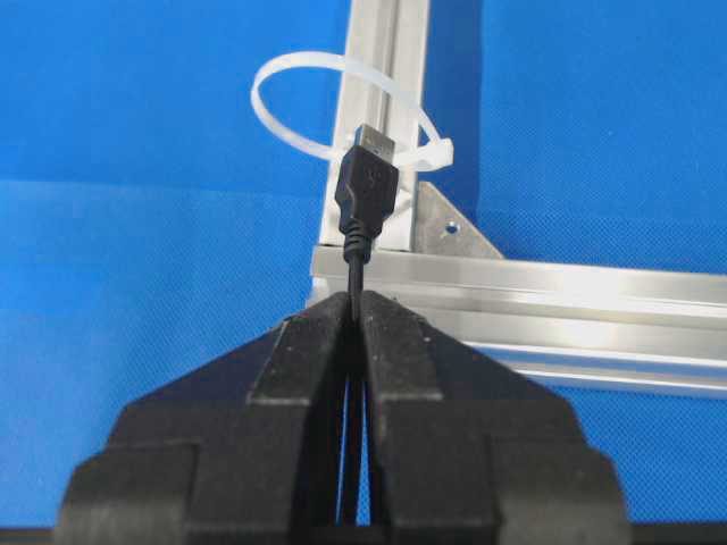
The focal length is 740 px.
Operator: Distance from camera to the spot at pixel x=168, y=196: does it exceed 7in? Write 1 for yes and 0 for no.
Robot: 1
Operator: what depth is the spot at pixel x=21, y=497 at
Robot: 9in
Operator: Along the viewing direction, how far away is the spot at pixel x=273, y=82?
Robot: 11in
